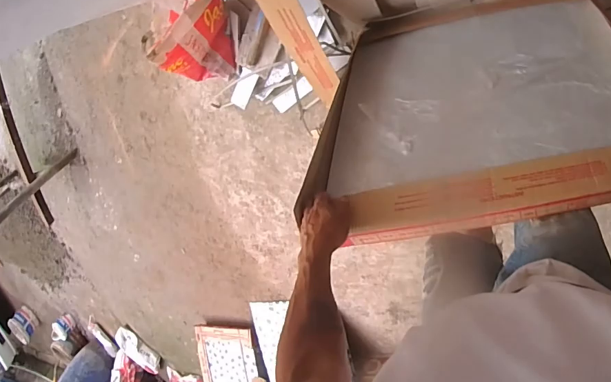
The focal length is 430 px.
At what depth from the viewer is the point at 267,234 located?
5.472 ft

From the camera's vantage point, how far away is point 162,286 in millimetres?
2328

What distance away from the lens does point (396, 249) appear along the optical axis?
1496 mm

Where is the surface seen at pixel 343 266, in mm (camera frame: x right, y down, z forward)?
(139, 293, 1656)

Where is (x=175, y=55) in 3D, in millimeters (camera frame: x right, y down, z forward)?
(-347, -317, 1001)

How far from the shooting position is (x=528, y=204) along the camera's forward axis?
1.846 ft

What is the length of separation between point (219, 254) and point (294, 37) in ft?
4.034

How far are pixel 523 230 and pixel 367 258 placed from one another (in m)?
1.027

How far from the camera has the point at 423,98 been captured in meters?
0.805

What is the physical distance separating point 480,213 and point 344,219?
0.205 m

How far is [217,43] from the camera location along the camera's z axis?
1.169 meters

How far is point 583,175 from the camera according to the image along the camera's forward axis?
0.529 meters

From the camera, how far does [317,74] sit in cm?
102.1

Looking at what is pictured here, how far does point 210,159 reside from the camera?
62.53 inches

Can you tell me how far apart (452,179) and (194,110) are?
3.610ft

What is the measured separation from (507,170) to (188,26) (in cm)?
78.4

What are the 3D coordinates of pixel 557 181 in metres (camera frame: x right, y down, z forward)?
(0.368, -0.008, 0.547)

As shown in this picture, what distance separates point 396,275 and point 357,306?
273 millimetres
